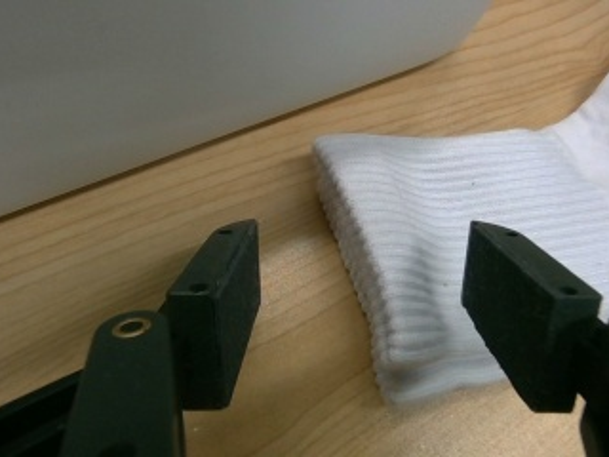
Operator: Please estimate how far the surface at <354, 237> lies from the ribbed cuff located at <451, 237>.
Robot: ~4.4 cm
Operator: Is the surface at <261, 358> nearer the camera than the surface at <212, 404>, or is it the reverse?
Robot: the surface at <212, 404>
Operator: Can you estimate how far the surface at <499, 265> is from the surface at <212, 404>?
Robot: ~6.8 cm
